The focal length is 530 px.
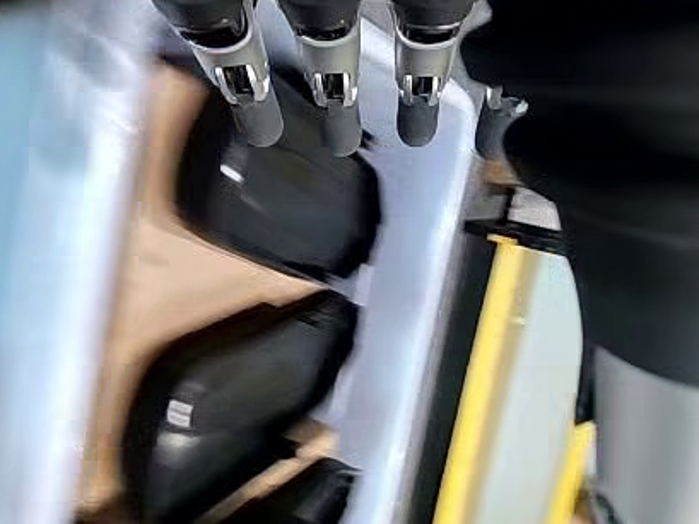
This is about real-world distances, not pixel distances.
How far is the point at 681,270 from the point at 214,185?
0.842 feet

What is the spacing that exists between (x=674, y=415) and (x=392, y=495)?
520 millimetres

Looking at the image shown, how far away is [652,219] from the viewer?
51 millimetres

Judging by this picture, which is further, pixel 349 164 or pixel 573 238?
pixel 349 164

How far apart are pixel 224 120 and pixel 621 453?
9.99 inches

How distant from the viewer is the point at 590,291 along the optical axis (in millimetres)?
63

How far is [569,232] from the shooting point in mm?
63

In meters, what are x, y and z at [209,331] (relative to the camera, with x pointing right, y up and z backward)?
(-0.090, -0.045, -0.350)

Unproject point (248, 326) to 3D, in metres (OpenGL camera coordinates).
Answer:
(-0.069, -0.045, -0.370)

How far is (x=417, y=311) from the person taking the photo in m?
0.51

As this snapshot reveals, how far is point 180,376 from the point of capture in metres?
0.31

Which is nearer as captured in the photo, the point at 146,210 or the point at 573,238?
the point at 573,238

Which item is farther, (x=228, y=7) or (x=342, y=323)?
(x=342, y=323)

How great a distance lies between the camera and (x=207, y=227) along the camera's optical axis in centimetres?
29.5

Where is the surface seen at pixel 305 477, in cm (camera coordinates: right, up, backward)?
(-3.6, -17.8, -44.4)

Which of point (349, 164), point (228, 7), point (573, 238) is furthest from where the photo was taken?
point (349, 164)

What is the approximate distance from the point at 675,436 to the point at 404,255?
0.45 metres

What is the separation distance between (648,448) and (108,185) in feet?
0.56

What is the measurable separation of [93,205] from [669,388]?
0.17 m

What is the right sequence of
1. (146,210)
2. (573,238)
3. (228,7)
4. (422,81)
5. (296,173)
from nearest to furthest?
(573,238)
(228,7)
(422,81)
(146,210)
(296,173)

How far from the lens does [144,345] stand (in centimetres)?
31.6

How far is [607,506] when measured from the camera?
0.07 metres

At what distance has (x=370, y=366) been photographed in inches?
20.78
